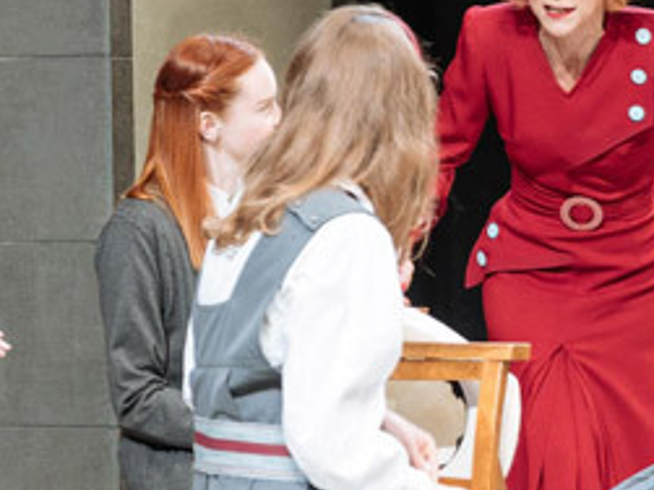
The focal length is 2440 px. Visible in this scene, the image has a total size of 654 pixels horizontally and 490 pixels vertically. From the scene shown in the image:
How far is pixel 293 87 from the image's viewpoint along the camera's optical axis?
3.22 metres

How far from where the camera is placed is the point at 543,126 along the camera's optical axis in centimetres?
418

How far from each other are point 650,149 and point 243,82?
715 mm

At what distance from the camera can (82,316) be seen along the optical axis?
514 centimetres

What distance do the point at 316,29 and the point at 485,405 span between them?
553 millimetres

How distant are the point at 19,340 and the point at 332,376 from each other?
2341mm

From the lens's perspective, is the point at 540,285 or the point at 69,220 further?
the point at 69,220

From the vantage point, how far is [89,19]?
5128 mm

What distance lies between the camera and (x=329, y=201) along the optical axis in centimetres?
307

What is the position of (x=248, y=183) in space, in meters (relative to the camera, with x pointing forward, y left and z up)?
(3.18, 0.10, 0.08)

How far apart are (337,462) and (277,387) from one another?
7.2 inches

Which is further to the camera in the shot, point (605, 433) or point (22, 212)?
point (22, 212)

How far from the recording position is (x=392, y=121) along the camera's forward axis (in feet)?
10.4

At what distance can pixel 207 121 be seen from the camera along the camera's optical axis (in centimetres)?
417

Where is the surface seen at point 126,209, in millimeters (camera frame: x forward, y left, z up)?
(4201, 340, 59)

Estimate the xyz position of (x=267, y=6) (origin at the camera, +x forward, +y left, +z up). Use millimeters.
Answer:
(5653, 136, 546)

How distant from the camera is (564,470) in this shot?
164 inches

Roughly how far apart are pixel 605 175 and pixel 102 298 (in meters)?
0.89

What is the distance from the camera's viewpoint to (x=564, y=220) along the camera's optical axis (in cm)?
422

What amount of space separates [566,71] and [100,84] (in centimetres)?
127
